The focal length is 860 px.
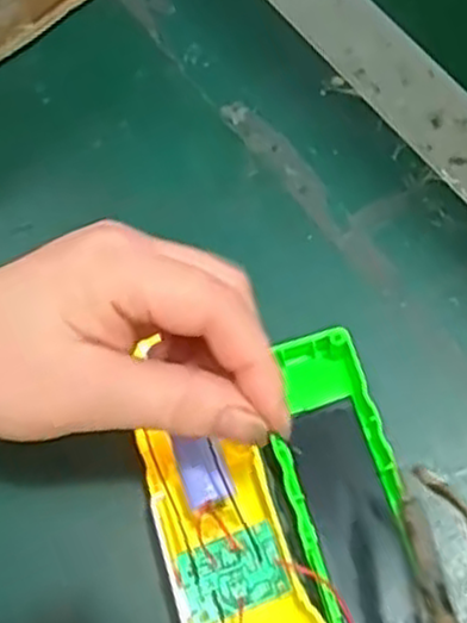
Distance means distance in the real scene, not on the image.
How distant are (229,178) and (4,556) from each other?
18.1 centimetres

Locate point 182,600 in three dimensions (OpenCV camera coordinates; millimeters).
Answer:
(-16, 99, 312)

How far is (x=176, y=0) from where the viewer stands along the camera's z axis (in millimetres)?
427

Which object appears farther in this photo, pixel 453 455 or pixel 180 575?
pixel 453 455

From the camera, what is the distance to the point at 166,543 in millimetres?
320

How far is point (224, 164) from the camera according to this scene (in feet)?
1.300

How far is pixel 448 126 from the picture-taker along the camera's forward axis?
0.391 meters

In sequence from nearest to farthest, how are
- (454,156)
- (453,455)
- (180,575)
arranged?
1. (180,575)
2. (453,455)
3. (454,156)

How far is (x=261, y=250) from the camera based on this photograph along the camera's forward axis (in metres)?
0.382

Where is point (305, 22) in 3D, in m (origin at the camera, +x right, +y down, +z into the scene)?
(0.036, -0.143, 0.412)

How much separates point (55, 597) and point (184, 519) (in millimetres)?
57

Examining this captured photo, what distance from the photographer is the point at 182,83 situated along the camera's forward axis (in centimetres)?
41.3

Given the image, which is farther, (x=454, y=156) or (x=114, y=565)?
(x=454, y=156)

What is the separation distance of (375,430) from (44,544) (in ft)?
0.435

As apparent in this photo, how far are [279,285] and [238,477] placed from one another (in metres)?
0.085

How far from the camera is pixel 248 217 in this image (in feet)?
1.267

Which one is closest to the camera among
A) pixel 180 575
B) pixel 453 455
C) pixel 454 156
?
pixel 180 575

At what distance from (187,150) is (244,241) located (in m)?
0.054

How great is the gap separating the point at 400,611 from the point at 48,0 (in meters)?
0.314

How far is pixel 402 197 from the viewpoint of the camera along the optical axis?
38.2 centimetres

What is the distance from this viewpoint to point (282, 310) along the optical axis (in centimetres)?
37.1

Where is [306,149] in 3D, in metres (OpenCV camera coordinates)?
(0.034, -0.076, 0.393)
